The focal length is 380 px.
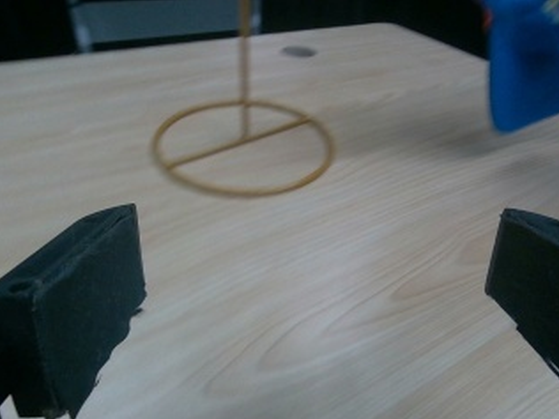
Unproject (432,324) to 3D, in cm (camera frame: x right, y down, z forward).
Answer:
(8.4, 6.3, 21.0)

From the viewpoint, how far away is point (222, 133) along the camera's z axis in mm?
355

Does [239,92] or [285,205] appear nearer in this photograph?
[285,205]

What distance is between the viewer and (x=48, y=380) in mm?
61

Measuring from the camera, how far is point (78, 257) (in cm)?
6.8

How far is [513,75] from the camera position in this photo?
0.928 feet

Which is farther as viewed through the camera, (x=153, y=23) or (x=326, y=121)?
(x=153, y=23)

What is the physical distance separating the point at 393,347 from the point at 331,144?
19.9 centimetres

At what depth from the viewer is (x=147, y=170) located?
0.304 m

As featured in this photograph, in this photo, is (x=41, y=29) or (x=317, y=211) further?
(x=41, y=29)

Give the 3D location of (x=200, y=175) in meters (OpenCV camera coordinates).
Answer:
(-0.062, -0.026, 0.301)

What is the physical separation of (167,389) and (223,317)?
0.045 m

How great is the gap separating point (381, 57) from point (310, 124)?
24.8cm

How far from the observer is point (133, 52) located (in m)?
0.505

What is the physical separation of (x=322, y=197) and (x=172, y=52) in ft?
1.147

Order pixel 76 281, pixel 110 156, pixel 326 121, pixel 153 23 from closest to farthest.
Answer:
pixel 76 281 → pixel 110 156 → pixel 326 121 → pixel 153 23

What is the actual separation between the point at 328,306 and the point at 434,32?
153.4 cm

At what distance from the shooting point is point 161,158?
12.33 inches

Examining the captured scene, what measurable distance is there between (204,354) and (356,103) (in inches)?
13.01

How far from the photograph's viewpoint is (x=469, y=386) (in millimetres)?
184

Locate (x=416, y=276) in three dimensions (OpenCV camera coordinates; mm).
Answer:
(84, 41, 236)

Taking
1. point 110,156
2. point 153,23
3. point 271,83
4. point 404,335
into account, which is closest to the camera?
point 404,335

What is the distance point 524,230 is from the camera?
0.080 metres
